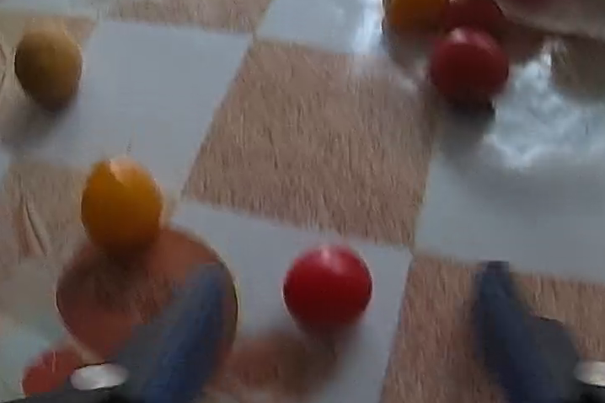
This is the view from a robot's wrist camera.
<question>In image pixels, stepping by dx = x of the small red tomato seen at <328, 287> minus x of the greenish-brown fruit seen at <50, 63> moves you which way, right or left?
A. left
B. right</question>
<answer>B</answer>
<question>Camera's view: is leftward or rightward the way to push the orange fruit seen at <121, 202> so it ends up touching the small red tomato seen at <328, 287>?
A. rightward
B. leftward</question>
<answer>A</answer>
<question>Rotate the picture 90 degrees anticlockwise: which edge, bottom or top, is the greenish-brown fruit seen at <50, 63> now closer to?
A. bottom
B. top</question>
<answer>A</answer>
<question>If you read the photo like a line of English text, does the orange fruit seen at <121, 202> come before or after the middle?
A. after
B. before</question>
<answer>B</answer>
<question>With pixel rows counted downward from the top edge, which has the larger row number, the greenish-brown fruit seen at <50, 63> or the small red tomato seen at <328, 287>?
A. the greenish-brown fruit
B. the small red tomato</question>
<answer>B</answer>
